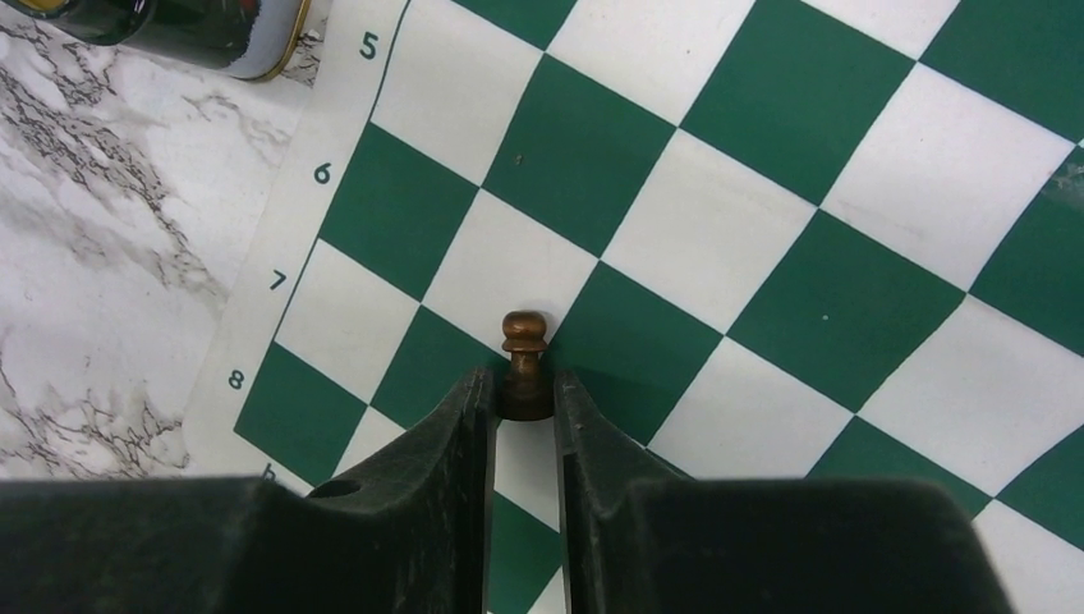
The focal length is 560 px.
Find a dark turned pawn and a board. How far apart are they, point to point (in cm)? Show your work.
Dark turned pawn: at (528, 390), depth ≈ 14.6 cm
Board: at (762, 184), depth ≈ 13.2 cm
Offset in the image plane ≈ 7.6 cm
Depth offset = 14.6 − 13.2 = 1.4 cm
Straight-line distance = √(offset in the image plane² + depth offset²) = √(7.6² + 1.4²) = 7.7 cm
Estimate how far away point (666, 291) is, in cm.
14.1
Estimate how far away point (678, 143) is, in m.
0.134
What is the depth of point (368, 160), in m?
0.154
